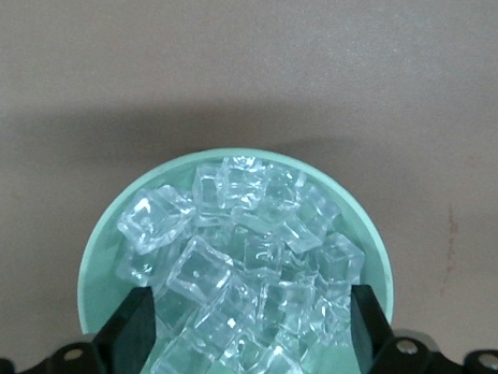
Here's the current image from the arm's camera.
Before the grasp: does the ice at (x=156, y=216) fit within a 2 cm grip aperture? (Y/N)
N
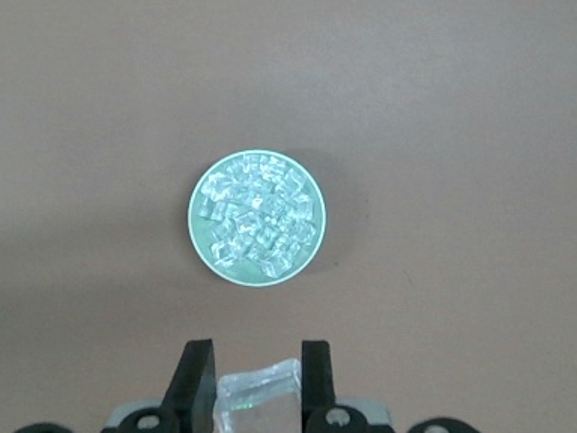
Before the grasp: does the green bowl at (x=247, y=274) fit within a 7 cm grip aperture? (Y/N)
N
